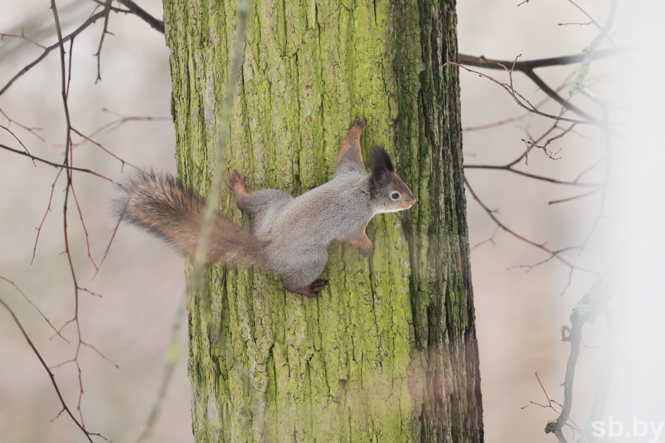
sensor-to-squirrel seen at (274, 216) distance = 23.2 inches
